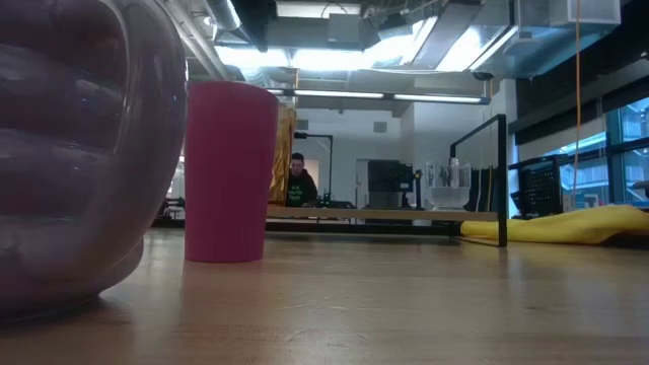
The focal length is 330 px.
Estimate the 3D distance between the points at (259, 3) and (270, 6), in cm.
5.0
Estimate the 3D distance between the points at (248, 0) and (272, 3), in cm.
5.2
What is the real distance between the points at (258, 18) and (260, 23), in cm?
0.6
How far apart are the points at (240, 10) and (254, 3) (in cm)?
2.0
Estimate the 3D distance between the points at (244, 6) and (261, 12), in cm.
2.2
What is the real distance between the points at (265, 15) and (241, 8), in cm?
4.5
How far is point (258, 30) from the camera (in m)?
0.44
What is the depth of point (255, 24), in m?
0.44
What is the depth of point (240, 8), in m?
0.43
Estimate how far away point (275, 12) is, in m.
0.52
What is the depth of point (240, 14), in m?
0.43
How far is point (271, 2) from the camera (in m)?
0.47
